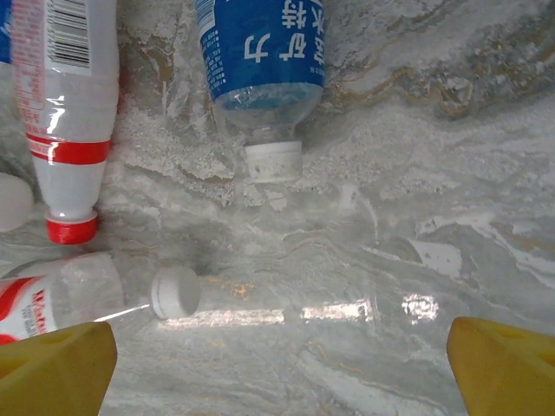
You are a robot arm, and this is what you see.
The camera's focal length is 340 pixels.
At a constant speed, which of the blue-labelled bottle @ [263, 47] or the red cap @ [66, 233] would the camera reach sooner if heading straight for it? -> the blue-labelled bottle
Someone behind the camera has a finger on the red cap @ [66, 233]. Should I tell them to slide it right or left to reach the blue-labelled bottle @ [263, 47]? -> right
